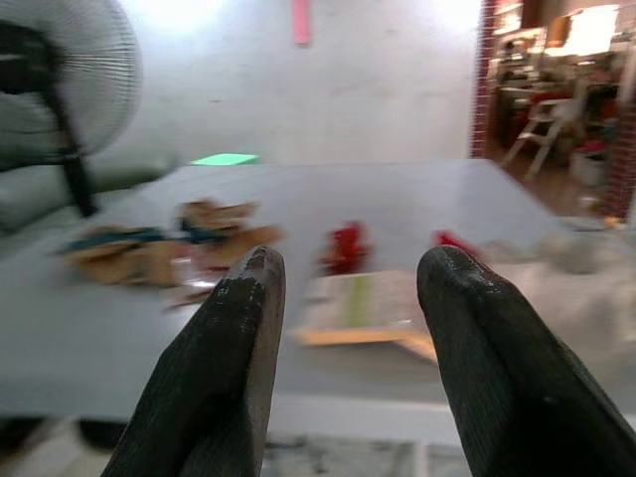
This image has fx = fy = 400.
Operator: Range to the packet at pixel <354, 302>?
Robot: 340 mm.
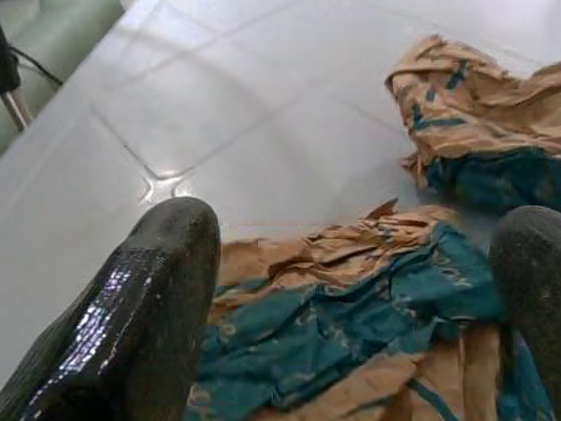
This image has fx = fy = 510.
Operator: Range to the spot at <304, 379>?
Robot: 120 mm.
